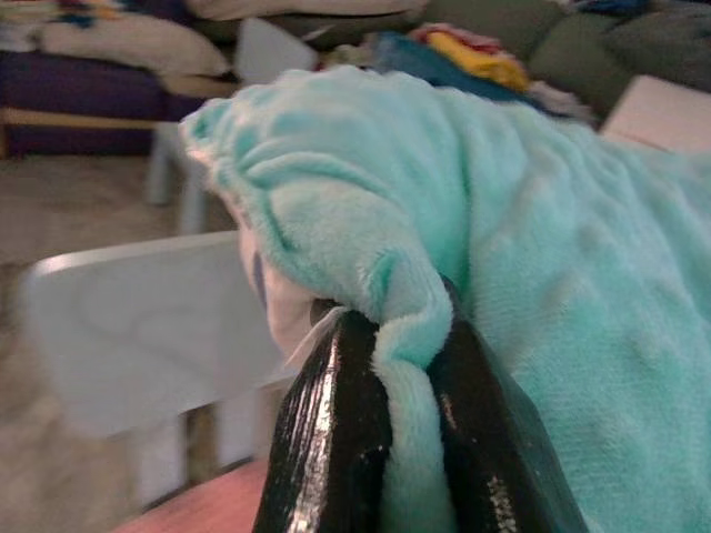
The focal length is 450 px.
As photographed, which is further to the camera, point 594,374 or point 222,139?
point 222,139

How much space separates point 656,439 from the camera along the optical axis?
85 millimetres

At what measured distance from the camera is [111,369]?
1.346 ft

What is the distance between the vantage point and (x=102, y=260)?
14.60 inches

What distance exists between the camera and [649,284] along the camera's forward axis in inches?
4.44

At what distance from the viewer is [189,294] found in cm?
42.5

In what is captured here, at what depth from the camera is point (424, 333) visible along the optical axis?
6.7 centimetres

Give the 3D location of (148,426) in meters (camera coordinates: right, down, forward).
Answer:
(-0.219, 0.163, 0.464)

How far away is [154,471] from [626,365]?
0.526 meters

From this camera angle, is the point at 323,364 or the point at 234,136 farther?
the point at 234,136

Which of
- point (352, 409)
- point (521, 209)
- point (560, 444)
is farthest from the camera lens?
point (521, 209)

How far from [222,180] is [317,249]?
0.149 feet

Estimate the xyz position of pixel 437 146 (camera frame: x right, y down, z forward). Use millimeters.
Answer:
(22, -35, 128)

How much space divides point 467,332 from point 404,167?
5.8cm

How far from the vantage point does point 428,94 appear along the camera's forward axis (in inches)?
5.69

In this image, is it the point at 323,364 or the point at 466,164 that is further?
the point at 466,164

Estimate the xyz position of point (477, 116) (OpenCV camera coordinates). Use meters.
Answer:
(0.038, -0.050, 0.144)

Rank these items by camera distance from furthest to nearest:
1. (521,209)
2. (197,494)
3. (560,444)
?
(197,494) → (521,209) → (560,444)

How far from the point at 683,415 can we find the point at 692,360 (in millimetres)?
14

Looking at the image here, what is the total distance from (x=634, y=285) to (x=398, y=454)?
0.278 feet

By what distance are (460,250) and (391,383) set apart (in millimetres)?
60

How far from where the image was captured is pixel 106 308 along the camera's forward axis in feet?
1.254

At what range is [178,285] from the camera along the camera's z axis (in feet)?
1.358
